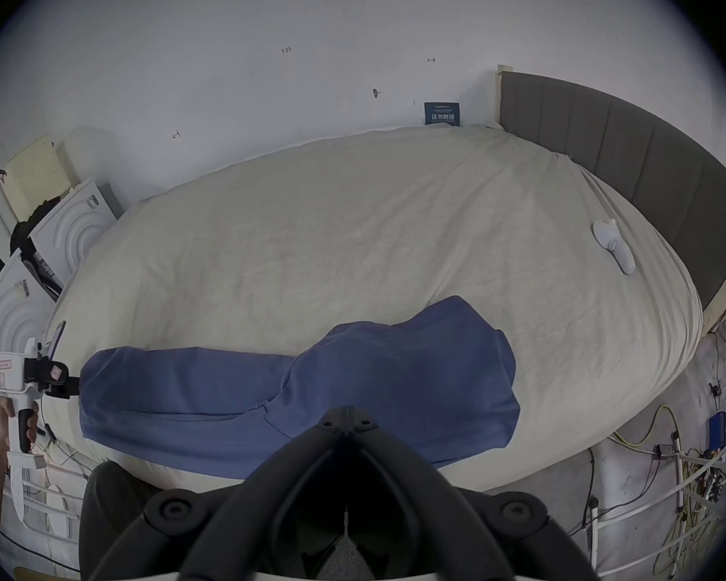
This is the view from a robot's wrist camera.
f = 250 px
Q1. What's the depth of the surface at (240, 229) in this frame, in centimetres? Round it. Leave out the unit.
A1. 48

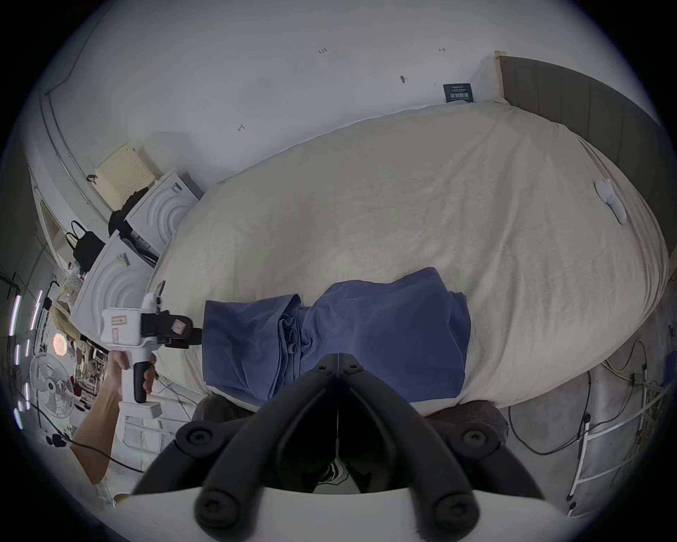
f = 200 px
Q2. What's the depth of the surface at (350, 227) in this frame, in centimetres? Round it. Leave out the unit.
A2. 36

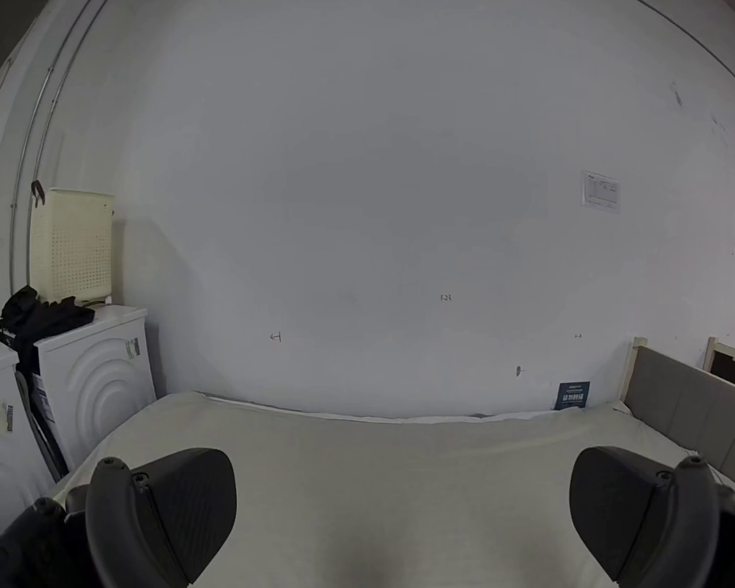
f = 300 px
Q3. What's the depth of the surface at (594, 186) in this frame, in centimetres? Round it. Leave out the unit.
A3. 97

